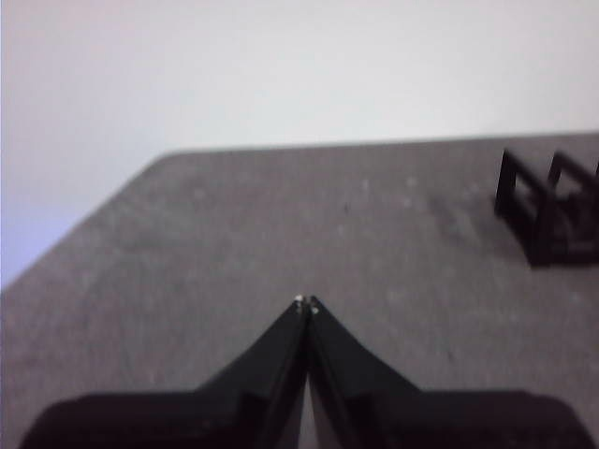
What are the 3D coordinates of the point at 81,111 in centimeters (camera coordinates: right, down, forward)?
(-40.6, -20.5, 77.2)

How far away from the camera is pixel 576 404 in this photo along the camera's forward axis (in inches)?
10.65

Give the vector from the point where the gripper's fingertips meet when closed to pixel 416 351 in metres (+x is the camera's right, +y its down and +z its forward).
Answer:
(0.082, 0.068, 0.187)

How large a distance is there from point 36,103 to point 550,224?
32.65 inches

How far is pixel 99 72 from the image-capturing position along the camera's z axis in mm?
743

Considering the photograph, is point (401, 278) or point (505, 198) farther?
point (505, 198)

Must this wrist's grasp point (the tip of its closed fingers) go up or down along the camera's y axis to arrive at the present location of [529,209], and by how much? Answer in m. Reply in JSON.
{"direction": "up", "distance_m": 0.043}

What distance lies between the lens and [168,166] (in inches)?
28.77

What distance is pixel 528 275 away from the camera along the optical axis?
392 millimetres

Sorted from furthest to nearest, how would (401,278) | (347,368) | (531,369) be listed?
(401,278)
(531,369)
(347,368)

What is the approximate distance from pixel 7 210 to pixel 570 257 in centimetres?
95.9

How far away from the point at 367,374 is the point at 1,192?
37.79 inches

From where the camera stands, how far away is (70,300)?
40.1 cm

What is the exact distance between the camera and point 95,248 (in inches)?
19.15

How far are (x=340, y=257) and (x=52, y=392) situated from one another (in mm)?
269

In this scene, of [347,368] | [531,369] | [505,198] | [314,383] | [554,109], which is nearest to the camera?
[347,368]

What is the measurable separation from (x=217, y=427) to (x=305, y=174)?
60.6 cm

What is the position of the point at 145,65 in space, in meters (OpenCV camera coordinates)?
(-0.277, -0.277, 0.737)

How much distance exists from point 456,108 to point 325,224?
1.300 ft

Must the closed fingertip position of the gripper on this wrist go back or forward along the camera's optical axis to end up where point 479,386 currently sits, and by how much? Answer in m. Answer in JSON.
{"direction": "forward", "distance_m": 0.155}

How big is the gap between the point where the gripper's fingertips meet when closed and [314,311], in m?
0.015

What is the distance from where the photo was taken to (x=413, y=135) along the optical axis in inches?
30.37

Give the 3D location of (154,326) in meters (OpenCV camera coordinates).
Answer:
(-0.128, 0.086, 0.361)

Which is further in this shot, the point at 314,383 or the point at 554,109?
the point at 554,109

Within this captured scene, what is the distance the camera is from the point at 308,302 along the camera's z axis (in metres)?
0.129

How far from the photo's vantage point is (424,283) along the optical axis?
1.285ft

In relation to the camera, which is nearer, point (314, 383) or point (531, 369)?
point (314, 383)
